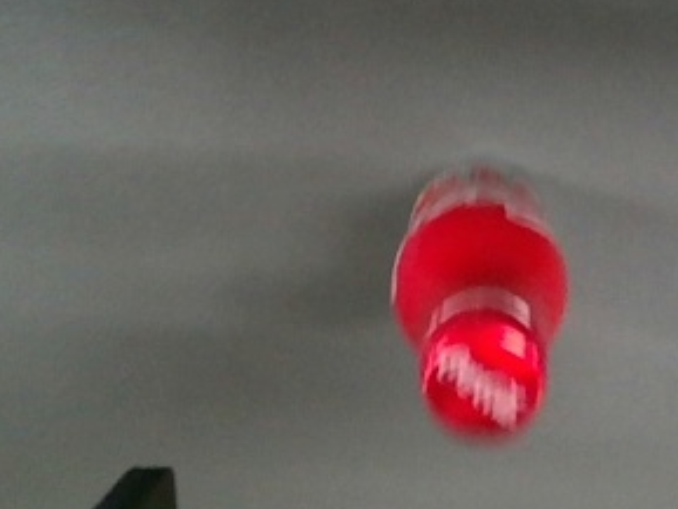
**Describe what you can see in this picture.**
A blurry red bottle with a red cap and white lettering on top is seen from above against a plain grey surface. A small dark shape pokes in at the bottom edge on the left.

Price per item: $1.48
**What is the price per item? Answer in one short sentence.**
The price per item is $1.48.

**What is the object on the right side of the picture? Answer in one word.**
Bottle

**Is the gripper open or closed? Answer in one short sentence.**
I can't tell, because too little of the gripper is in view.

**Looking at this photo, what's the depth of point x=608, y=254? (in cm)**
36.4cm or so.

